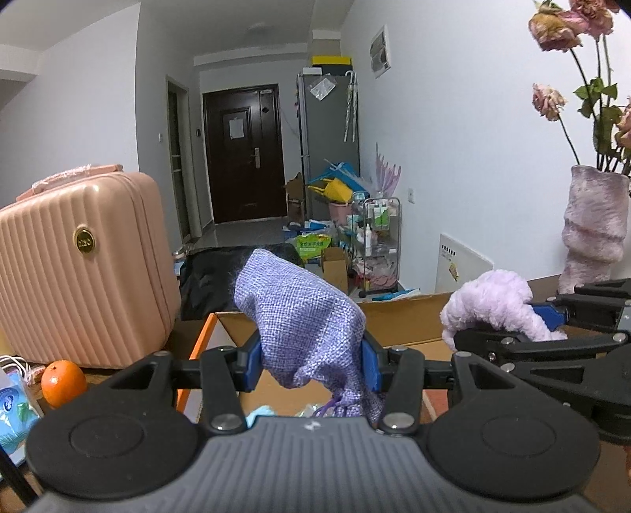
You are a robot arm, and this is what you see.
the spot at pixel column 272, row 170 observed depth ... 173.3 inches.
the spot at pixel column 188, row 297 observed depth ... 42.0 inches.
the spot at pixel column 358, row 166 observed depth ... 108.9 inches.
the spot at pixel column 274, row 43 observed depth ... 133.4 inches.
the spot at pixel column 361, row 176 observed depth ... 107.8 inches.
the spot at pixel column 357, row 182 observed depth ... 85.9 inches.
